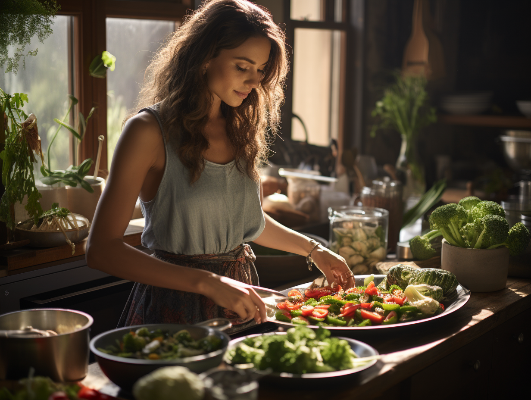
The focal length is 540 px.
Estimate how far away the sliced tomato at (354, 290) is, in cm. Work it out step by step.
Endpoints: (344, 291), (363, 290)
Actual size ≈ 5.3 cm
Size in the image = √((363 - 344)² + (291 - 290)²) = 19 px
Distance = focal length × actual size / size in the image = 540 × 5.3 / 19 = 150.6 cm
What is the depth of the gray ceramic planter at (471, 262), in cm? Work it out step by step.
Endpoints: (441, 265), (508, 265)
Actual size ≈ 20.9 cm
Size in the image = 508 - 441 = 67 px
Distance = focal length × actual size / size in the image = 540 × 20.9 / 67 = 168.4 cm
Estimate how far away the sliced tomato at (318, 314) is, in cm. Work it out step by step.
Endpoints: (312, 312), (327, 314)
Actual size ≈ 3.9 cm
Size in the image = √((327 - 312)² + (314 - 312)²) = 15 px
Distance = focal length × actual size / size in the image = 540 × 3.9 / 15 = 140.4 cm
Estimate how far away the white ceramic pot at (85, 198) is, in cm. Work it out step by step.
Endpoints: (90, 175), (90, 222)
Actual size ≈ 19.3 cm
Size in the image = 222 - 175 = 47 px
Distance = focal length × actual size / size in the image = 540 × 19.3 / 47 = 221.7 cm
